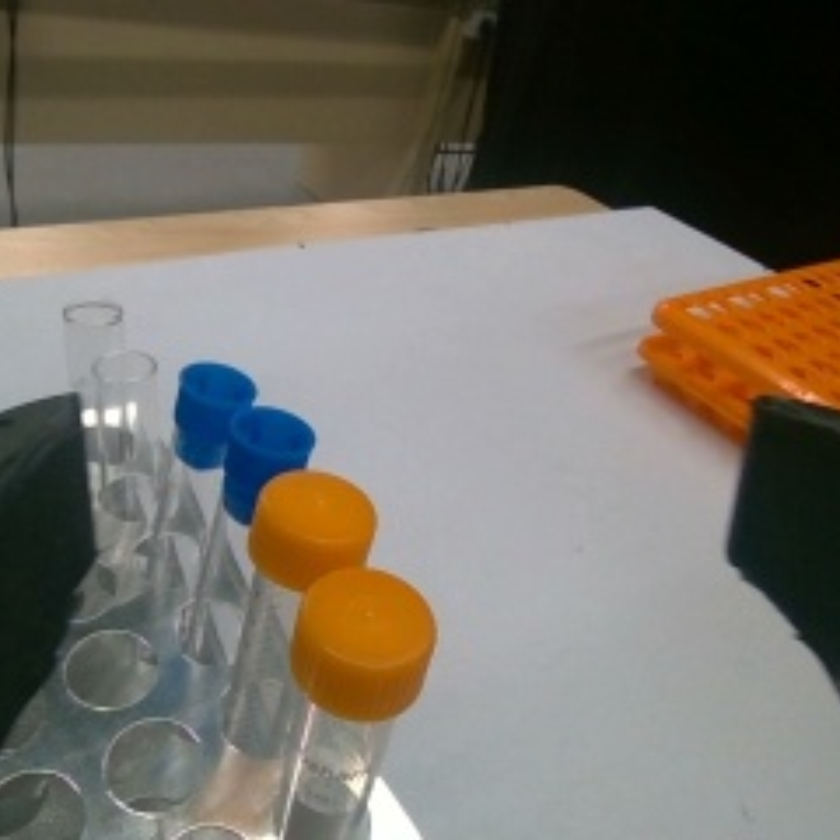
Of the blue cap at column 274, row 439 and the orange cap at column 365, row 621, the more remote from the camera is the blue cap.
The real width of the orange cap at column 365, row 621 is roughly 0.02 m.
